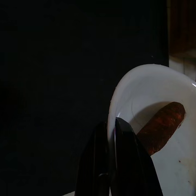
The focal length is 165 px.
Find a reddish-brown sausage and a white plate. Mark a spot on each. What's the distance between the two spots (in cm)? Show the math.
Reddish-brown sausage: pixel (161, 127), depth ≈ 13.7 cm
White plate: pixel (177, 167), depth ≈ 14.7 cm
Gap in the image plane ≈ 4.2 cm
Depth gap = 14.7 - 13.7 = 1.0 cm
Straight-line distance = √(gap in the image plane² + depth gap²) = √(4.2² + 1.0²) = 4.3 cm
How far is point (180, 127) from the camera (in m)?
0.169
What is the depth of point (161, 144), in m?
0.129
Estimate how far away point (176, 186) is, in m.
0.139
